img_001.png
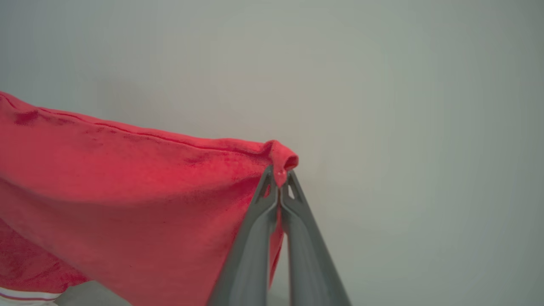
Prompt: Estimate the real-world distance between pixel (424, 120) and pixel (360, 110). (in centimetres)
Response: 7.5

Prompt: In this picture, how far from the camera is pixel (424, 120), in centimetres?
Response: 24.0

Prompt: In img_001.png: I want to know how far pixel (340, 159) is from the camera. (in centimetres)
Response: 26.3

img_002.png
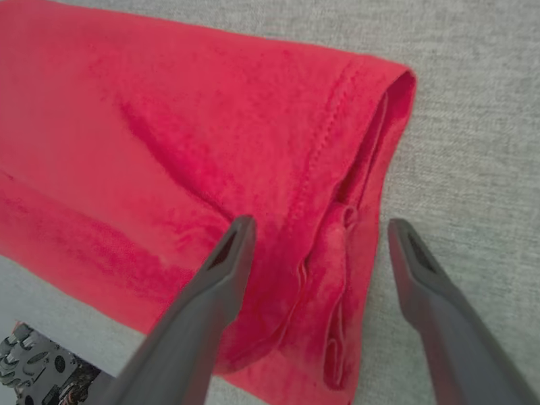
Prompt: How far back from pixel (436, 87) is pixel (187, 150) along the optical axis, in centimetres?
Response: 3.6

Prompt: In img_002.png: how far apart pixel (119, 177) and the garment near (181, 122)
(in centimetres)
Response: 3.8

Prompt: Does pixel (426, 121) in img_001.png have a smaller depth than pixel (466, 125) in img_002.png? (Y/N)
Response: N

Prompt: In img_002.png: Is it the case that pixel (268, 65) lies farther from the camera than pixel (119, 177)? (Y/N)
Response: N

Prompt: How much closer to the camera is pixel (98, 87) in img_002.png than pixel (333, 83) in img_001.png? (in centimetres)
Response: 10.9

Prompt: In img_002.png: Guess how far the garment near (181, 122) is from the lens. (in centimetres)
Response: 13.7

